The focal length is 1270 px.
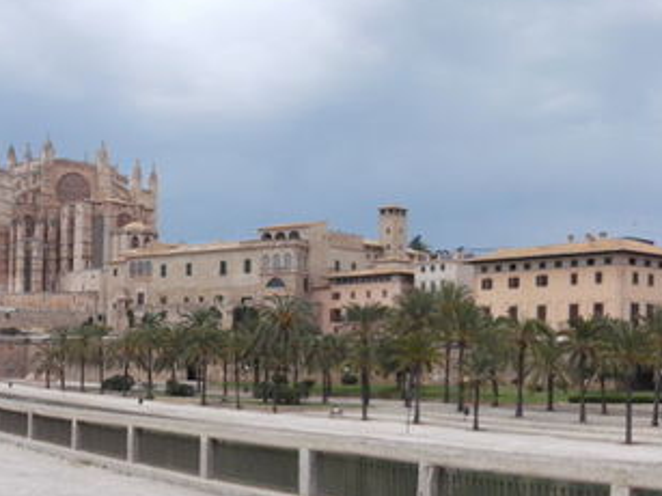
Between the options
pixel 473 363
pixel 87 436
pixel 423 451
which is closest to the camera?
pixel 423 451

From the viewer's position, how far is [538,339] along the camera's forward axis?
5812cm

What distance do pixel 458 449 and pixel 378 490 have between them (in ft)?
11.9

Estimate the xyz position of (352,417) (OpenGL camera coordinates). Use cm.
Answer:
(83, -731, -5629)

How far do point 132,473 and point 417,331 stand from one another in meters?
34.8

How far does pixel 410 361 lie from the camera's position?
56.3 meters

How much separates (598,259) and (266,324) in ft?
93.1

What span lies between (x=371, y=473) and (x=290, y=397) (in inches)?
1702

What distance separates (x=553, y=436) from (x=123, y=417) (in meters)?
26.9

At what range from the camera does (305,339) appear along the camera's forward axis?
65.0m

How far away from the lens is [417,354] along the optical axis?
55.1 metres

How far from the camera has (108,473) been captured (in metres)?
23.3

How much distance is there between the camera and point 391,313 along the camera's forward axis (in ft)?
206

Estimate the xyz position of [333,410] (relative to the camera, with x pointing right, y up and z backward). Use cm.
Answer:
(1, -713, -5691)

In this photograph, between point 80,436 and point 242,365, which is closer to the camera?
point 80,436

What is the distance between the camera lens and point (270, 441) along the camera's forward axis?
1956cm

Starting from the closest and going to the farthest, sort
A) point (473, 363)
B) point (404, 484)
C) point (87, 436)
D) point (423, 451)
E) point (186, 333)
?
1. point (423, 451)
2. point (404, 484)
3. point (87, 436)
4. point (473, 363)
5. point (186, 333)

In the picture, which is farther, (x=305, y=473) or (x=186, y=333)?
(x=186, y=333)

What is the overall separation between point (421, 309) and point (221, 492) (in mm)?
37654

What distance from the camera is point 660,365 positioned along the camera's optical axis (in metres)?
55.0

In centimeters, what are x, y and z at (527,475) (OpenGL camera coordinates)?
(238, -286, -1682)

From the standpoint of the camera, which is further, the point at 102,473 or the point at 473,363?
the point at 473,363

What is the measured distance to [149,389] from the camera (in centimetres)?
6892
